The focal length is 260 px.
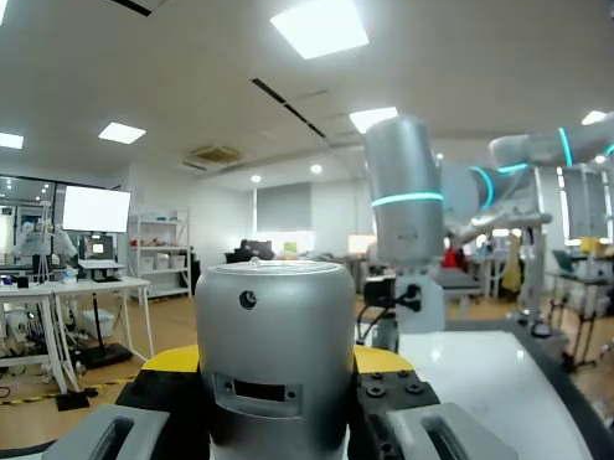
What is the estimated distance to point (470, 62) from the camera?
1760 mm

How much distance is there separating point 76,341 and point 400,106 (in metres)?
4.393

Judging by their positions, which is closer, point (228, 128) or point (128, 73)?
point (128, 73)

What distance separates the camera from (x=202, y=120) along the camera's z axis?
3032 mm

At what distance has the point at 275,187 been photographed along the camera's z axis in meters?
5.902

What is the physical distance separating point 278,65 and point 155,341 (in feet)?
9.902

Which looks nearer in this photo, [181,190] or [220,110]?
[220,110]

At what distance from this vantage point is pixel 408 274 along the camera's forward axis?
308mm

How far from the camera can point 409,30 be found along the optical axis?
154.2cm

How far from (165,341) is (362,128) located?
3.595 metres

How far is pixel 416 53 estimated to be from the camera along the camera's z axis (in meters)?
1.829

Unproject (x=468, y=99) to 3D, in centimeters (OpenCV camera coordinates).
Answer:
(195.2, -153.5, 241.5)

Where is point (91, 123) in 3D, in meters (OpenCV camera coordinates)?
(-2.802, -1.453, 2.383)

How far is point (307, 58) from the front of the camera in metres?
1.918

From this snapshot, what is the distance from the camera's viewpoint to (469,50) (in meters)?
1.599

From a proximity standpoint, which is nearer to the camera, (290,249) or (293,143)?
(290,249)

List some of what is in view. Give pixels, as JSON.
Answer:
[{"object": "inspection probe", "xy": [277, 324]}]

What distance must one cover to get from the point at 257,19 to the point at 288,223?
14.796 ft
